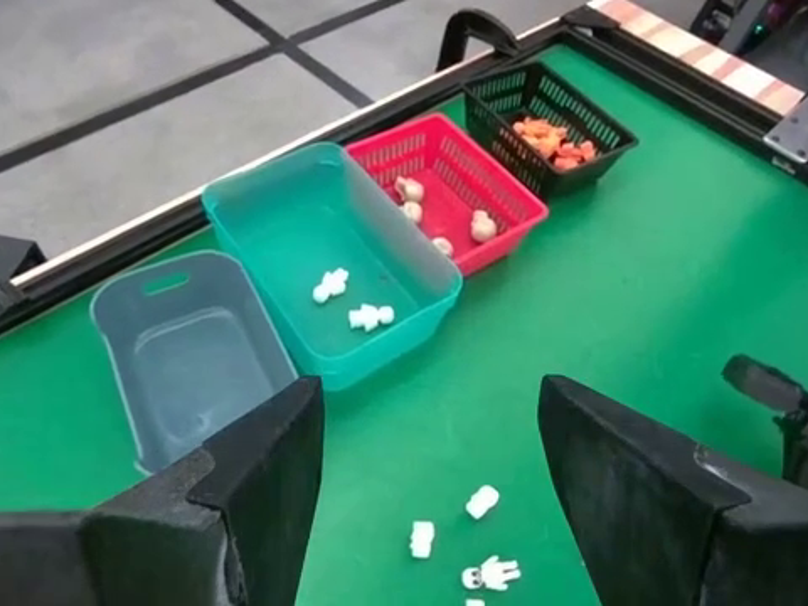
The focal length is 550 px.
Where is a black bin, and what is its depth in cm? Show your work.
Pixel: (520, 93)
Edges: (486, 76), (599, 177)
Size in the image = sqrt((599 - 486)**2 + (177 - 76)**2) = 152 px
Physical size ~ 16.1 cm
Depth = focal length * physical size / size in the image = 550 * 16.1 / 152 = 58.3 cm
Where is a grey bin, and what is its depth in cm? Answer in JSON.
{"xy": [196, 347], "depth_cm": 41.1}
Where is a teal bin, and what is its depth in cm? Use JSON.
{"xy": [303, 217], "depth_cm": 49.1}
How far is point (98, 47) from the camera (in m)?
2.05
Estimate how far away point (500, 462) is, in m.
0.39
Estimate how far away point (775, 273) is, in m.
0.52
